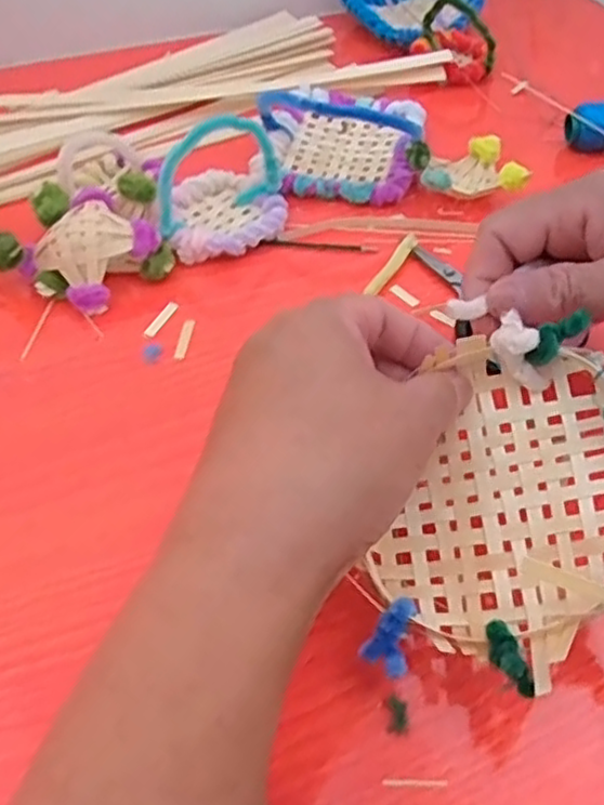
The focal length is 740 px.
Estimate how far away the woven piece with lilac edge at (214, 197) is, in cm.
38.4
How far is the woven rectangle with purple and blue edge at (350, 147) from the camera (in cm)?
43.2
